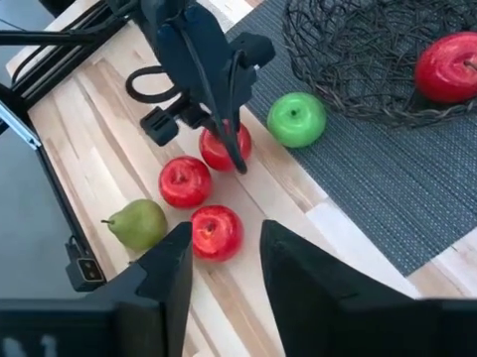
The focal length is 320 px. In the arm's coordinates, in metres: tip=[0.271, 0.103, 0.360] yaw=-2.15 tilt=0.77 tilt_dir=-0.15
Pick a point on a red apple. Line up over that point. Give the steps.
Red apple: at (458, 65)
Where the gripper would land: (308, 275)
Error right in the picture ≈ 0.200 m
Error up in the picture ≈ 0.232 m
Picture right, in the arm's axes = (cos(yaw), sin(yaw)) = (cos(-2.15), sin(-2.15)) = (-0.547, -0.837)
Picture up, in the arm's axes = (-sin(yaw), cos(yaw)) = (0.837, -0.547)
Move = error right * picture right + error up * picture up = 0.200 * (-0.547, -0.837) + 0.232 * (0.837, -0.547) = (0.085, -0.294) m
New position = tip + move = (0.271, 0.103) + (0.085, -0.294) = (0.356, -0.191) m
Distance to move = sqrt(0.085^2 + (-0.294)^2) = 0.306 m
Lined up already (within 0.02 m)? 0.306 >= 0.02, so no
